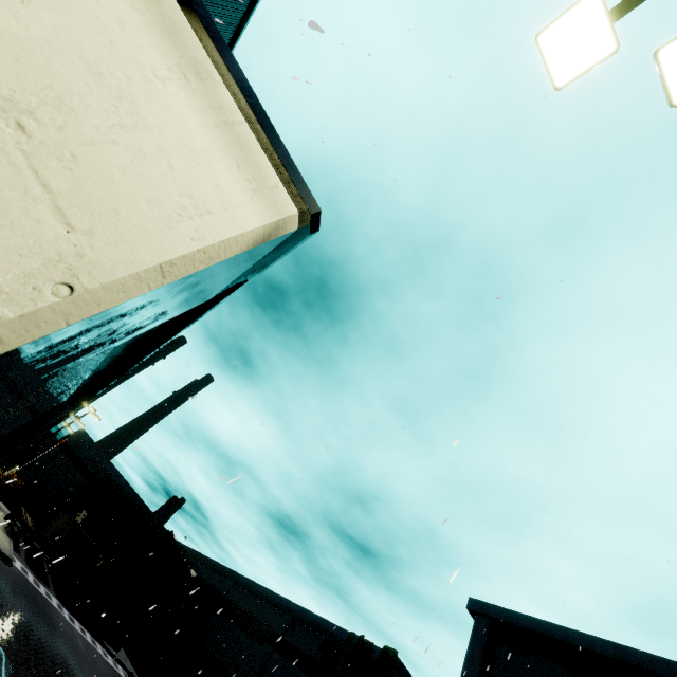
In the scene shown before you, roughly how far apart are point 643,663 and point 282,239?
26.1 m

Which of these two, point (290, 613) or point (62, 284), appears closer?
point (62, 284)

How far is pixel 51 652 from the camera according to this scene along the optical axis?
17.9 m

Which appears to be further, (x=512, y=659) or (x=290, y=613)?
(x=290, y=613)

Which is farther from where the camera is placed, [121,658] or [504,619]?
[121,658]

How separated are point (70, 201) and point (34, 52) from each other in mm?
413

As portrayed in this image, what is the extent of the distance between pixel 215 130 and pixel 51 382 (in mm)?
3420

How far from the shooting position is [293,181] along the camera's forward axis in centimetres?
134

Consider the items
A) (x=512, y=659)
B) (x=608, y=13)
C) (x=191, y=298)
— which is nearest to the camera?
(x=191, y=298)

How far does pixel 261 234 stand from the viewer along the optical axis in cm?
126

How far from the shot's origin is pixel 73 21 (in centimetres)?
96

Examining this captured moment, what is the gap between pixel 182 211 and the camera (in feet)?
3.43

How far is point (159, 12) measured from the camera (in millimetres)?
1165

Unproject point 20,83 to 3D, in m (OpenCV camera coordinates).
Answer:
(-0.79, -0.63, 0.84)

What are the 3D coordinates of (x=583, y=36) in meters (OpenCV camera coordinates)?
(2.83, -3.49, 3.91)

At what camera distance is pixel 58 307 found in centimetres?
79

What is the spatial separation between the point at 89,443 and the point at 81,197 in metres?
61.4

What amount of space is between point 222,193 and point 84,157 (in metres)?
0.38

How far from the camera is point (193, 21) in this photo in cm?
123

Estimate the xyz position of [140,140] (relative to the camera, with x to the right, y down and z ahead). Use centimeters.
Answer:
(-59, -59, 101)

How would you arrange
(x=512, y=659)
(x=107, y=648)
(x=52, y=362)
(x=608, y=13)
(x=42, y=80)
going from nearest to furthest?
(x=42, y=80) < (x=52, y=362) < (x=608, y=13) < (x=512, y=659) < (x=107, y=648)

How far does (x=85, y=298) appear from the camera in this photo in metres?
0.83

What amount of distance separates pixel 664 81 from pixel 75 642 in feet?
124
